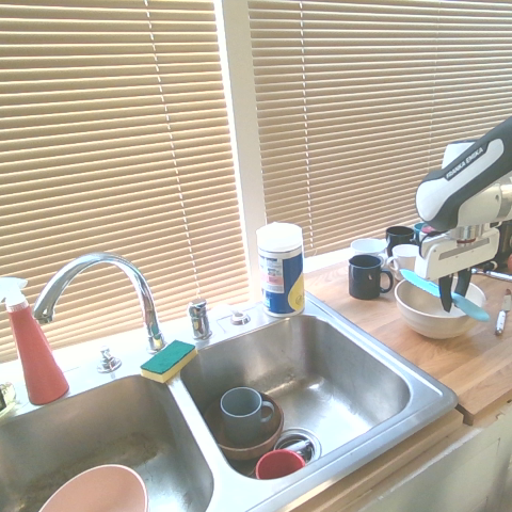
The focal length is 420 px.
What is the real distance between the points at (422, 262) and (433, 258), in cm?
2.1
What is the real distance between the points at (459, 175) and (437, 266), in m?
0.247
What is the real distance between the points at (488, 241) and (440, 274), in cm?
13.3
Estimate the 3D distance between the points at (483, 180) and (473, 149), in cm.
4.6
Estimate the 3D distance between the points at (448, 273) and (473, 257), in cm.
6.1
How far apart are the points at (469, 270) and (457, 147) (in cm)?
26.5
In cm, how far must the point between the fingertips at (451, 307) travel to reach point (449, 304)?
3.0
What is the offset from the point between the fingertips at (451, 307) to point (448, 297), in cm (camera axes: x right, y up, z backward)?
-1.9, 2.6, 3.5
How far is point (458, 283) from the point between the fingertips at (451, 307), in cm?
5.5
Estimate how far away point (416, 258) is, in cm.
81.3
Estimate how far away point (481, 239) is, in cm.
84.6
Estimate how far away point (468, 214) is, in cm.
66.5
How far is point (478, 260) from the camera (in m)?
0.859
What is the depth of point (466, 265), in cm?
84.6
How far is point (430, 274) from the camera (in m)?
0.806
